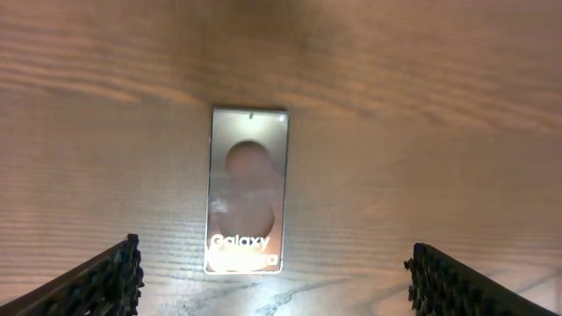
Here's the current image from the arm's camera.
The estimated width of the apparent phone is 3 in.
The overall length of the apparent phone works out to 7 in.
